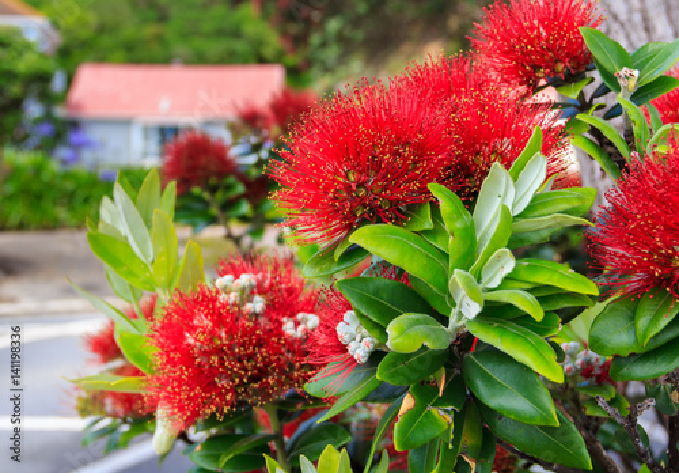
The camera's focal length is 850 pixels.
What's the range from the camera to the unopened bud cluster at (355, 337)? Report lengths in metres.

Approximately 0.566 m

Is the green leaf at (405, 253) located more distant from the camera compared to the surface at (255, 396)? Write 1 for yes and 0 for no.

0

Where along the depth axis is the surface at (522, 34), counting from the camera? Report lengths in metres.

Approximately 0.632 m

